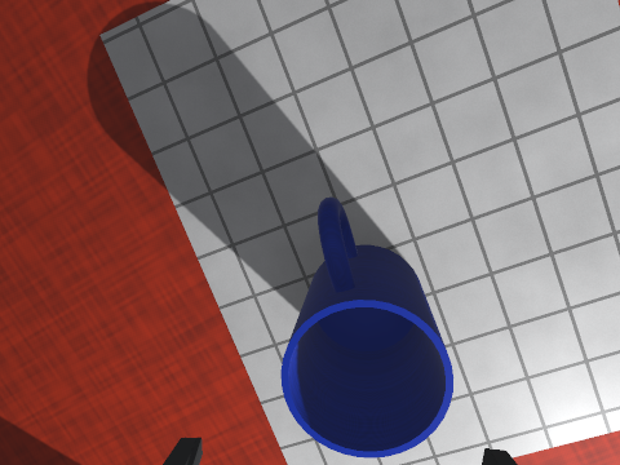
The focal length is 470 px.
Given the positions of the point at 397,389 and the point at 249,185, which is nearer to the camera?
the point at 397,389

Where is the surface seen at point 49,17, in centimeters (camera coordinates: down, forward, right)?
(-12.6, 27.5, -15.2)

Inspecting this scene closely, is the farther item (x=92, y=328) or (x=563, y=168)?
(x=92, y=328)

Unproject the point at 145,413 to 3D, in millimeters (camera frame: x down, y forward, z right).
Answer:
(123, 319, -112)

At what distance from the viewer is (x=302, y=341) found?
23.7 centimetres

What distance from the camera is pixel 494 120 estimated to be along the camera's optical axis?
0.258 m

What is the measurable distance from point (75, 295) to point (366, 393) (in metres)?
0.198

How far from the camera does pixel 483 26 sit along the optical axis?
250 mm

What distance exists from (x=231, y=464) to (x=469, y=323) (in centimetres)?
18.4

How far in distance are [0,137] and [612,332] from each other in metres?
0.386

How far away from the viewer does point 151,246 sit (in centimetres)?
29.5

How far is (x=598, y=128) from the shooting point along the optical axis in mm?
253

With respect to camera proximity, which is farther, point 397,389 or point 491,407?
point 491,407

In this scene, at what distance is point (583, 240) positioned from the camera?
0.868ft

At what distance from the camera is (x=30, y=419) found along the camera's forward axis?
1.085 feet

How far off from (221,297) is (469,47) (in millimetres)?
203

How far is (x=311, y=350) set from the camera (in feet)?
0.821
